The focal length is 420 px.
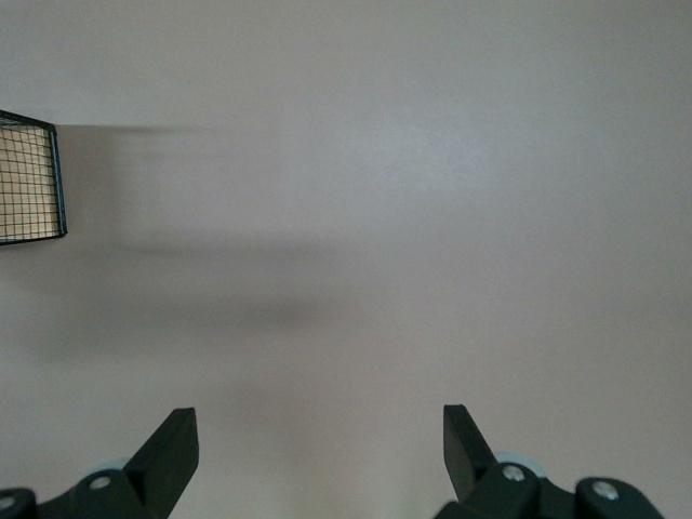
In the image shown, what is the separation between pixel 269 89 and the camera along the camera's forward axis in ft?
1.863

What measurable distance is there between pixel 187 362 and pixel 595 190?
639 millimetres

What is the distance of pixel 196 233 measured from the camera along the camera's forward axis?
1.965 ft

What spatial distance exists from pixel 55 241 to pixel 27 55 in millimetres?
255

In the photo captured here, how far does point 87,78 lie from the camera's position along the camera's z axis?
0.570m

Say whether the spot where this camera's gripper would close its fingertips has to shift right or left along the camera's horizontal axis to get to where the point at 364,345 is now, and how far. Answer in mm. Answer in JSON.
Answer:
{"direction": "right", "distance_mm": 35}

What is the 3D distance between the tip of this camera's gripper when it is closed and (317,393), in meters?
0.489

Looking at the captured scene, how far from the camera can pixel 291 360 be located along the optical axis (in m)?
0.624

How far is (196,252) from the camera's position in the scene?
60.3cm

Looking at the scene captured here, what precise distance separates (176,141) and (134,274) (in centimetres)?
20.2

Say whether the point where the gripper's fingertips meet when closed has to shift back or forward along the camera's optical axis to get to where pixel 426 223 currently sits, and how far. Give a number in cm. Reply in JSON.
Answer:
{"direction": "forward", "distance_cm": 42.6}

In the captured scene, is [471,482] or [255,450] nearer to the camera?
[471,482]

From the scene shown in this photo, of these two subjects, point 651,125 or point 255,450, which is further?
point 255,450

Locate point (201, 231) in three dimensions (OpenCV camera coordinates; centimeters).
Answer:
(-21.1, -4.2, 59.8)

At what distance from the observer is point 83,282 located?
0.612 meters

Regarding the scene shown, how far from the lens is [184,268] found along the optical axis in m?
0.607

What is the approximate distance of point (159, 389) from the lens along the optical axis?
0.634m

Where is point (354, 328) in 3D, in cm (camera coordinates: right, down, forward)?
(0.8, 9.8, 61.5)

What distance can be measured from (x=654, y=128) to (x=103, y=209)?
30.56 inches

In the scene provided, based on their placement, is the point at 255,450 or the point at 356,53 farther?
the point at 255,450

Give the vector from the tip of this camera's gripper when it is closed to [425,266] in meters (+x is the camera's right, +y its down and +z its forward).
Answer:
(0.120, -0.052, 0.436)

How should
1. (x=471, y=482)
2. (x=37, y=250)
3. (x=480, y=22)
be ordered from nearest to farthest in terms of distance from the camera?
1. (x=471, y=482)
2. (x=480, y=22)
3. (x=37, y=250)

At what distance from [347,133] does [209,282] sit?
29.1 cm

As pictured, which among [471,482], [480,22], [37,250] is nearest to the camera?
[471,482]

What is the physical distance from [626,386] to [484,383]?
0.696 ft

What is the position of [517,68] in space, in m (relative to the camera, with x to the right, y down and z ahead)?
(0.226, -0.258, 0.557)

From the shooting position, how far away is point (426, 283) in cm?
60.3
